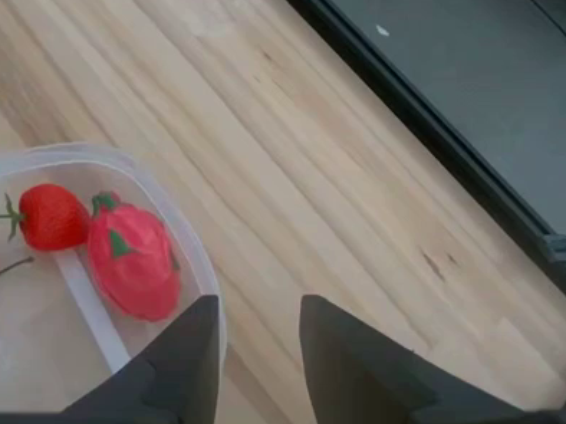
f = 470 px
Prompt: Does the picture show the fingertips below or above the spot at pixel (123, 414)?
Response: The fingertips appear above the spot at pixel (123, 414) in the picture.

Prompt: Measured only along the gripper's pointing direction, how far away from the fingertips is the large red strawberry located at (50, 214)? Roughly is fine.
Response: Close to 15 cm.

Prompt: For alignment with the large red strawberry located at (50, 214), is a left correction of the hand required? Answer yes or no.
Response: yes

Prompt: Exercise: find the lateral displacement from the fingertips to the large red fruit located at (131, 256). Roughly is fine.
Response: Something like 6 cm to the left.

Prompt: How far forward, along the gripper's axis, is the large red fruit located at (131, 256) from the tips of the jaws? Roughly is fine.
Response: Still 13 cm.

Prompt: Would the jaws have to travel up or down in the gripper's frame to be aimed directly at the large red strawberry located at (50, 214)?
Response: Move down.

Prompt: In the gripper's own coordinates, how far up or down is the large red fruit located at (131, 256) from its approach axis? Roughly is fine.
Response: The gripper should go 4 cm down.

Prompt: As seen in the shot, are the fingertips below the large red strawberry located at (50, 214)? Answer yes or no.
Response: Yes.

